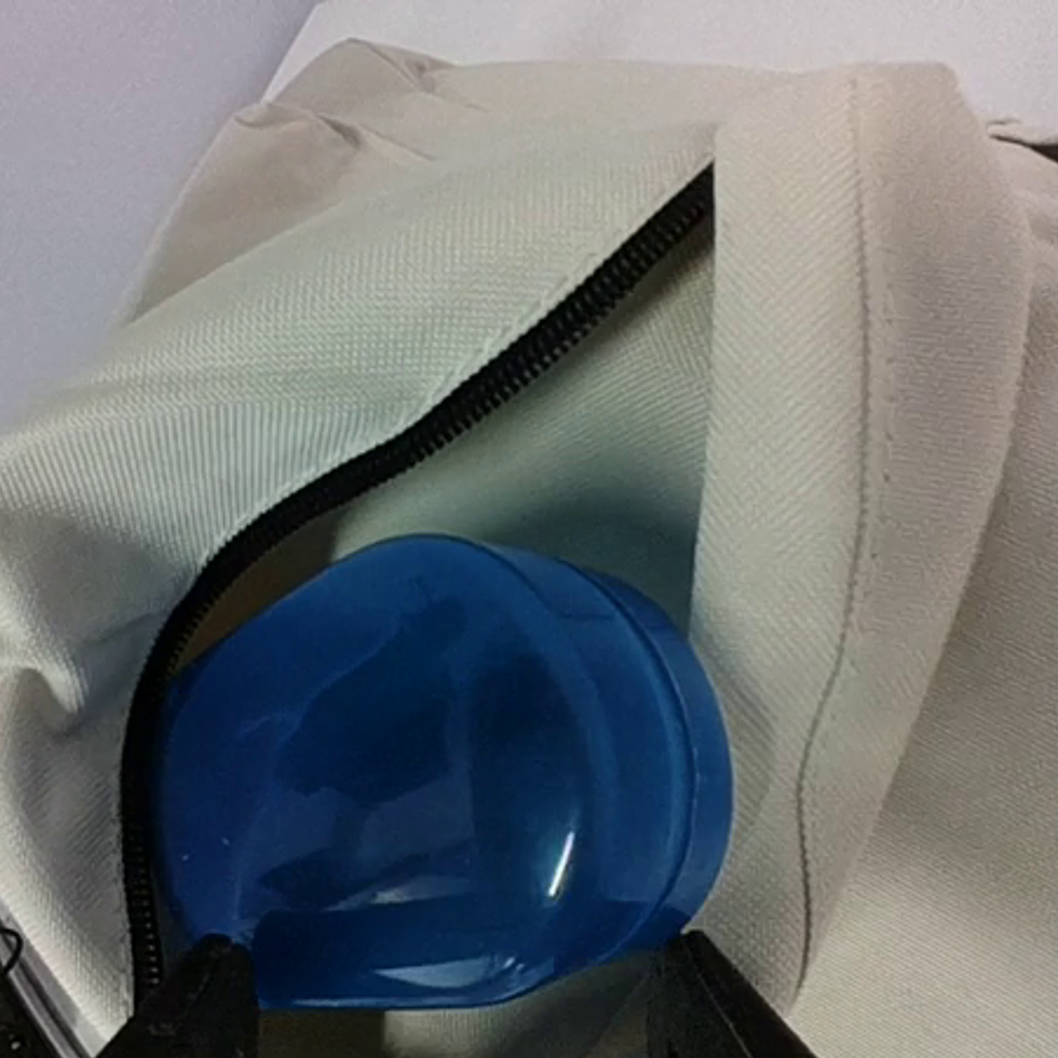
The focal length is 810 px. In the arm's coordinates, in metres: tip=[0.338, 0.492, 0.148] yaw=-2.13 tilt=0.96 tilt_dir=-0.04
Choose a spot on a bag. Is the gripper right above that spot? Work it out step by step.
Bag: pixel (803, 353)
Spot straight below the gripper: (479, 968)
Error right in the image ≈ 0.050 m
Error up in the image ≈ 0.068 m
Image right, in the arm's axes = (cos(yaw), sin(yaw)) = (cos(-2.13), sin(-2.13)) = (-0.531, -0.848)
Image up, in the arm's axes = (-sin(yaw), cos(yaw)) = (0.848, -0.531)
Move = error right × image right + error up × image up = 0.050 × (-0.531, -0.848) + 0.068 × (0.848, -0.531) = (0.031, -0.079) m
Target = tip + move = (0.338, 0.492) + (0.031, -0.079) = (0.369, 0.413) m
Length of the move = √(0.031² + (-0.079)²) = 0.085 m
Lined up (within 0.02 m)? 0.085 ≥ 0.02, so no
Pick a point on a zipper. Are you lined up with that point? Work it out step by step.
Zipper: pixel (611, 282)
Spot straight below the gripper: (479, 968)
Error right in the image ≈ 0.029 m
Error up in the image ≈ 0.082 m
Image right, in the arm's axes = (cos(yaw), sin(yaw)) = (cos(-2.13), sin(-2.13)) = (-0.531, -0.848)
Image up, in the arm's axes = (-sin(yaw), cos(yaw)) = (0.848, -0.531)
Move = error right × image right + error up × image up = 0.029 × (-0.531, -0.848) + 0.082 × (0.848, -0.531) = (0.054, -0.068) m
Target = tip + move = (0.338, 0.492) + (0.054, -0.068) = (0.392, 0.424) m
Length of the move = √(0.054² + (-0.068)²) = 0.087 m
Lined up (within 0.02 m)? 0.087 ≥ 0.02, so no
